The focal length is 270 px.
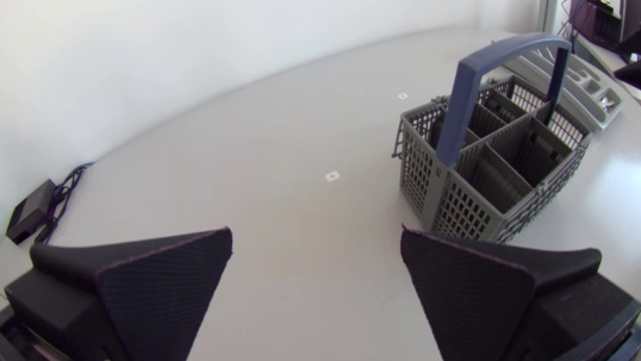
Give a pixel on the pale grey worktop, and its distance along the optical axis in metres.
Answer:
(243,126), 0.501 metres

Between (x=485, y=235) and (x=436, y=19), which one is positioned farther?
(x=436, y=19)

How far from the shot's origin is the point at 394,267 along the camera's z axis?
281mm

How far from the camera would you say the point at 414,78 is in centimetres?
52.8

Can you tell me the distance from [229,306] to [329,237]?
146mm

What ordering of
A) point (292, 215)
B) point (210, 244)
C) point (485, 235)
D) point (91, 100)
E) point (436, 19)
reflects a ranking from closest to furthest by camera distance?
point (210, 244) → point (485, 235) → point (292, 215) → point (91, 100) → point (436, 19)

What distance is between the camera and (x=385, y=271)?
0.280 m

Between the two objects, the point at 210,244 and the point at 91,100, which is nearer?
the point at 210,244

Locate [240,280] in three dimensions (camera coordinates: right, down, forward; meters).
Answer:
(-0.095, 0.121, 0.298)

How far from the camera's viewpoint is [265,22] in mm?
539

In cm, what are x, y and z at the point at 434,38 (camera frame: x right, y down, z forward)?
(33.8, -41.1, 66.4)

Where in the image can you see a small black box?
[32, 219]

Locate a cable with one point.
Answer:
(64, 185)

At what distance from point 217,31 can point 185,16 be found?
0.086 m

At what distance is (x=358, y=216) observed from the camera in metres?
0.334

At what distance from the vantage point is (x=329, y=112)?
0.485 meters

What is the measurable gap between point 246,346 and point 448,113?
0.296 meters

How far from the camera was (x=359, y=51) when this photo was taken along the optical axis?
0.650 m

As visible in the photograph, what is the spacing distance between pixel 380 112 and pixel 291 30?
1.055 ft

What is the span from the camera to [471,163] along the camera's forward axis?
24.0 centimetres
